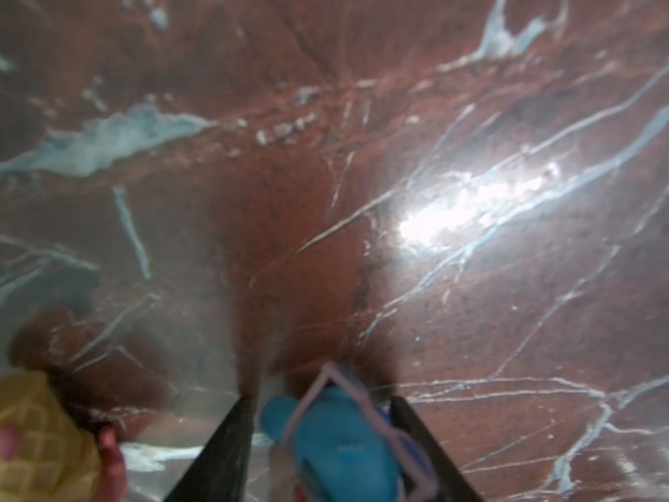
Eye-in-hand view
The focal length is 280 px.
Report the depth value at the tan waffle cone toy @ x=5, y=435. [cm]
6.3 centimetres
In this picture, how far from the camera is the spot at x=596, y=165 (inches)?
2.5 inches
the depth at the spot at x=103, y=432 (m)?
0.090 metres
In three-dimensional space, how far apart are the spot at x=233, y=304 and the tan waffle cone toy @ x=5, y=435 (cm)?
6.0 centimetres
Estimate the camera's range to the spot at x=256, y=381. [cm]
8.9 centimetres
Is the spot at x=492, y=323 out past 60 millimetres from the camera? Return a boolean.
true
